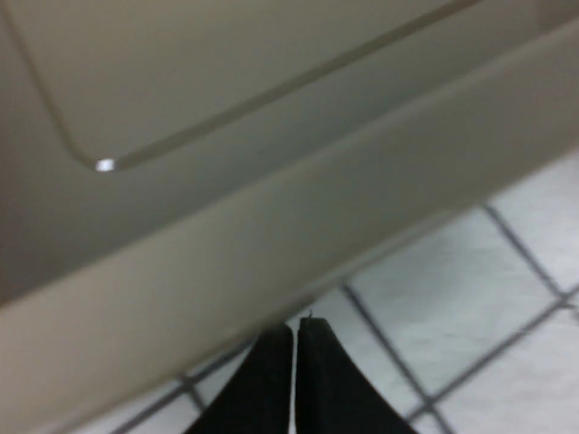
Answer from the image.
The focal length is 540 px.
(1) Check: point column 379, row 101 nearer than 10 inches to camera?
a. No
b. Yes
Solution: b
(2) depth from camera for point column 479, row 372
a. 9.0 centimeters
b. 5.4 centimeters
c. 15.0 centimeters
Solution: c
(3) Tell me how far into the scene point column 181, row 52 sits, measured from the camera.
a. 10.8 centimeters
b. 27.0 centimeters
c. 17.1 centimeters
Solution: c
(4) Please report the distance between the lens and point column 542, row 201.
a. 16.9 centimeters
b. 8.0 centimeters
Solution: a
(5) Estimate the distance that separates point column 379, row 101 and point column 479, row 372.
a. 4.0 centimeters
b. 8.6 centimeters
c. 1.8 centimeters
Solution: b
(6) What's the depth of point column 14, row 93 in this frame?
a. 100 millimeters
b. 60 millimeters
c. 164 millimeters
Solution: c
